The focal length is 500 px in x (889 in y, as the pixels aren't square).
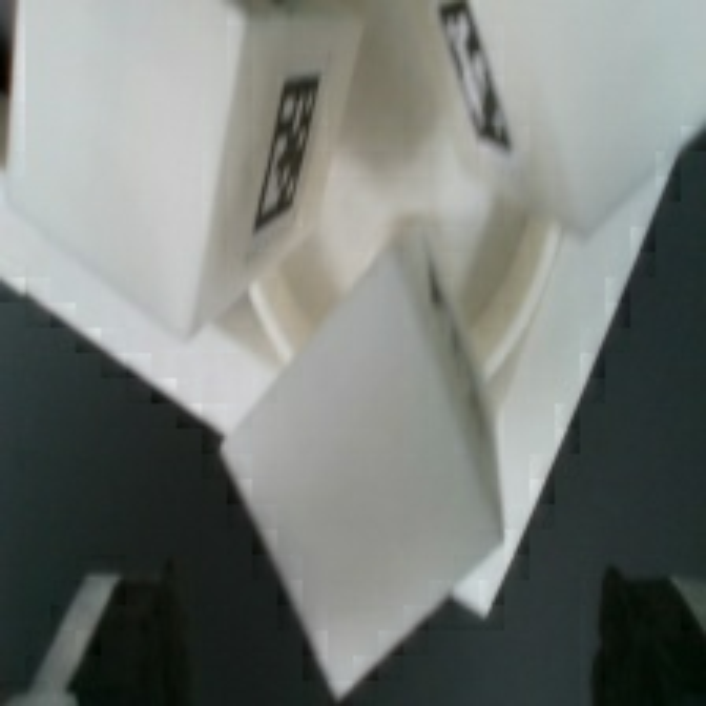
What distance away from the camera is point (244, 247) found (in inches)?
4.17

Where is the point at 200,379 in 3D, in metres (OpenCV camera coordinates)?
(-0.052, 0.006, 0.164)

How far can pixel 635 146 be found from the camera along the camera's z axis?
0.260 feet

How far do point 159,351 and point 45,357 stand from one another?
7.2cm

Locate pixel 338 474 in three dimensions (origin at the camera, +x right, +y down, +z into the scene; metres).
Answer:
(-0.003, 0.012, 0.084)

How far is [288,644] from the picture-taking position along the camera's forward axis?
9.04 inches

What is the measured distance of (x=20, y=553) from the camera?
0.228 meters

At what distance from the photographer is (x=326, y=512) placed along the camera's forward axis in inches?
3.38

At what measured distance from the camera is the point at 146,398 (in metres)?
0.203

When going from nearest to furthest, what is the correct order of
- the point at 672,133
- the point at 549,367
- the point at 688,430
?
the point at 672,133, the point at 549,367, the point at 688,430

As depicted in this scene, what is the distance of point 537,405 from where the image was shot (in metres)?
0.158

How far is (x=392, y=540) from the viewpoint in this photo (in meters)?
0.086

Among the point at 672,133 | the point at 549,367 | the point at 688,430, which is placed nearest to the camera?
the point at 672,133

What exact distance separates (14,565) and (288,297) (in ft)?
0.532

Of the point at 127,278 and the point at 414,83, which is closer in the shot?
the point at 127,278

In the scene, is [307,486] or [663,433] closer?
[307,486]

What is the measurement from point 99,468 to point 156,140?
0.515 ft

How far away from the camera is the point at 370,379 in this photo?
0.261ft

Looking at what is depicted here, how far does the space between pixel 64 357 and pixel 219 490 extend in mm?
68

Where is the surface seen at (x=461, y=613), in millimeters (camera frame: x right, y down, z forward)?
(45, 65, 217)

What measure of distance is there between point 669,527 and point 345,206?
0.486 ft

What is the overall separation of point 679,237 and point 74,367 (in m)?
0.228

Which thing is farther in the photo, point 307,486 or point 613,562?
point 613,562
